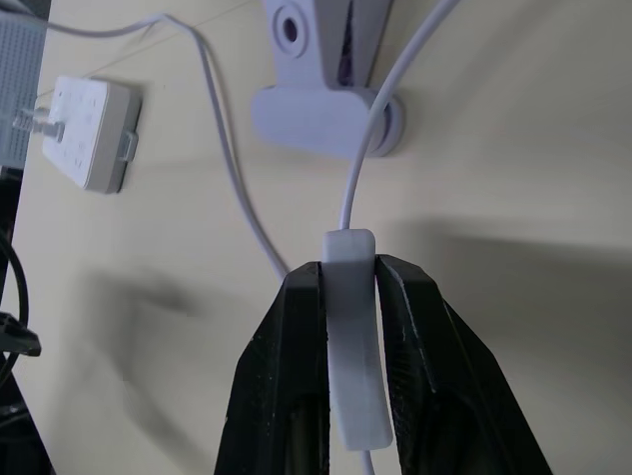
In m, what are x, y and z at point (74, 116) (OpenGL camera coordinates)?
(-0.204, 0.102, -0.326)

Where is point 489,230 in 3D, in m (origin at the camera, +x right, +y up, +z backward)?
(0.053, 0.002, -0.121)

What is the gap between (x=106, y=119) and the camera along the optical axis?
0.947ft

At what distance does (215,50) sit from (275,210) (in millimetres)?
125

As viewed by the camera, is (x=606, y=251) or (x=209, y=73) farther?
(x=209, y=73)

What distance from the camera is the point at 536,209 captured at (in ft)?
0.376

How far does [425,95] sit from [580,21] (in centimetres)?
4.8

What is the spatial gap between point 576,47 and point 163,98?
0.259 meters

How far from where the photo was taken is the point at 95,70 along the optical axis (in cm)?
38.4

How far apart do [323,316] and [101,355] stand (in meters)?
0.302

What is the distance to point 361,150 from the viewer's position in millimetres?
137

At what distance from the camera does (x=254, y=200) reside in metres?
0.204

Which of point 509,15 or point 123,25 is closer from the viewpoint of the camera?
point 509,15

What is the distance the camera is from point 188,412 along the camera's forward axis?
0.732 ft

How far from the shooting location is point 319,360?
0.211 feet

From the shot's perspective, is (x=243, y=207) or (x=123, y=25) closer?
(x=243, y=207)

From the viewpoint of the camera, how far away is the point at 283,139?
0.553 ft

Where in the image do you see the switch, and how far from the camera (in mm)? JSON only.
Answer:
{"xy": [353, 338], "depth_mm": 97}
